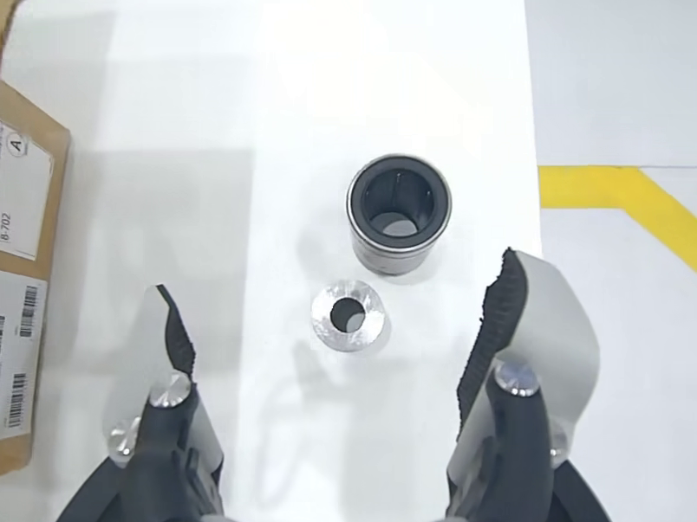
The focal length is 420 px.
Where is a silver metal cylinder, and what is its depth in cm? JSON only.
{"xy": [398, 200], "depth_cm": 24.5}
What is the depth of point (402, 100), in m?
0.280
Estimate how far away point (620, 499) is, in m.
0.764
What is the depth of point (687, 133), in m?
0.879
